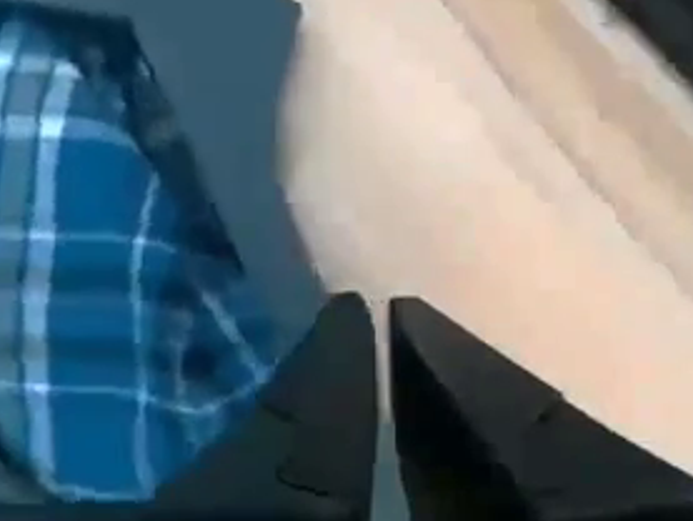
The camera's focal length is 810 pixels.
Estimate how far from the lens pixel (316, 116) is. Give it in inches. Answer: Approximately 9.3 inches.
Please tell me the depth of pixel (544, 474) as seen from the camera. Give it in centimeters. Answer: Approximately 6.4 centimeters.
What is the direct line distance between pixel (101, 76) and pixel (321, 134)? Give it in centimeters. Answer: Approximately 6.5 centimeters.
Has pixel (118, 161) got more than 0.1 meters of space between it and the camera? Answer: Yes.
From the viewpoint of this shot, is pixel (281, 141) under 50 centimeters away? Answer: Yes.
